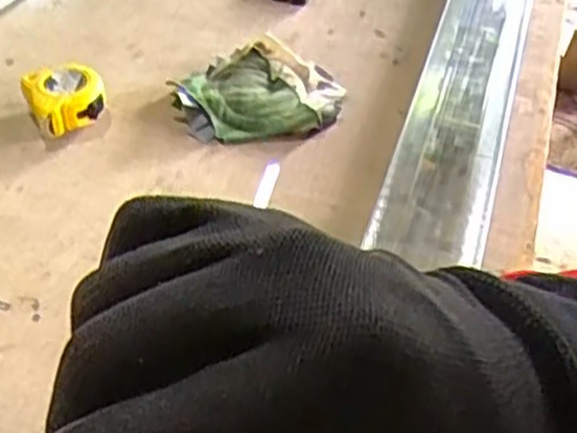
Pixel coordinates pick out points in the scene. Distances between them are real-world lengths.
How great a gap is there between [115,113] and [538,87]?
1.673 ft

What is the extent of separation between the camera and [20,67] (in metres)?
0.939

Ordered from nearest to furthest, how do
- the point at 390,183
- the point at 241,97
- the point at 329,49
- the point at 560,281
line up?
the point at 560,281
the point at 390,183
the point at 241,97
the point at 329,49

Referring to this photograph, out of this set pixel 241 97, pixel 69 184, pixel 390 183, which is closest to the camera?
pixel 390 183

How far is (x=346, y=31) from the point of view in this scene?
1052 mm

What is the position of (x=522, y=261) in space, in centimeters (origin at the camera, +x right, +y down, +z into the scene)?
(22.2, 4.3, 77.6)

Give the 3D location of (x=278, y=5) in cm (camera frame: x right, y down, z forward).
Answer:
(-1.3, -27.5, 105.2)

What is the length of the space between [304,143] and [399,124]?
0.423 ft

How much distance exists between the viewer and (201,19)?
1026mm

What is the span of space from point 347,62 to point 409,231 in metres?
0.342

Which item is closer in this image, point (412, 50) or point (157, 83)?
point (157, 83)

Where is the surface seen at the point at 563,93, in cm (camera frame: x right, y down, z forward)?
(86.9, -38.8, 258.3)

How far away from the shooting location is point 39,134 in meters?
0.841

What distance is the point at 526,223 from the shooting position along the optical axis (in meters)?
0.811

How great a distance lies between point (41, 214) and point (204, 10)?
0.406 meters

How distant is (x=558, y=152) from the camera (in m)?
2.366

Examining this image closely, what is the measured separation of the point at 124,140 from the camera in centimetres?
85.8

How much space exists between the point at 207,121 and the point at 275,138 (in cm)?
7.5

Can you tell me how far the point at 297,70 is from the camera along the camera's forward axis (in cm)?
94.0

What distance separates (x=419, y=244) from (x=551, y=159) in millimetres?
1739

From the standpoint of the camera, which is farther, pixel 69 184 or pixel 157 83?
pixel 157 83

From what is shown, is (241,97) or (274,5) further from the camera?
(274,5)

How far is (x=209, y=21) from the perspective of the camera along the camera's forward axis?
1.022 meters
